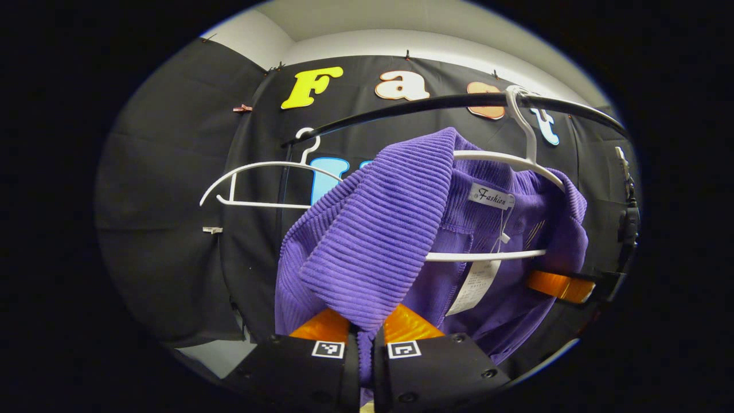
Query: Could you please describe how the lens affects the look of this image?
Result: The image has a wide fisheye distortion, with black around the edges of a rounded view.
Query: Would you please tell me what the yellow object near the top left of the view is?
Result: A letter F
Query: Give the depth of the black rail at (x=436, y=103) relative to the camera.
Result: about 152 mm
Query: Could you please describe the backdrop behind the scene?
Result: The backdrop is black fabric with colourful cut-out letters on it.
